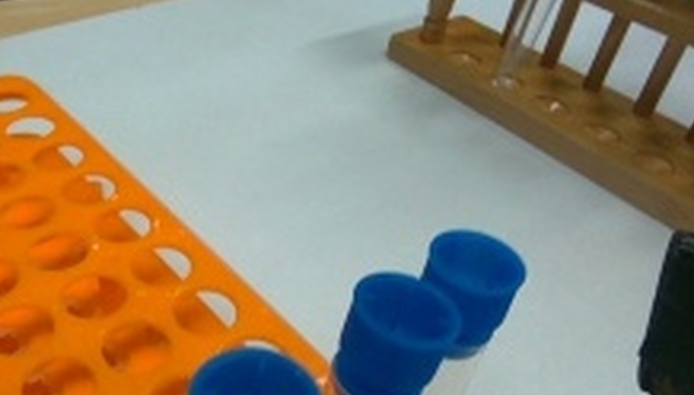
| the wooden rack at (651,87) z distance from camera (metres) | 0.387 |
| the wooden rack at (651,87) → the orange rack at (20,243) length (metres) | 0.324 |
| lens-to-orange rack at (20,243) distance (metres) | 0.197 |
| the spot at (692,218) z-depth (metres) | 0.336 |
| estimated depth of the spot at (635,90) (metres) | 0.449 |
| the spot at (211,81) observed depth (metres) | 0.387 |
| the spot at (125,189) compared to the spot at (304,243), nearer | spot at (125,189) |
| the spot at (676,129) range from camera (metres) | 0.390 |
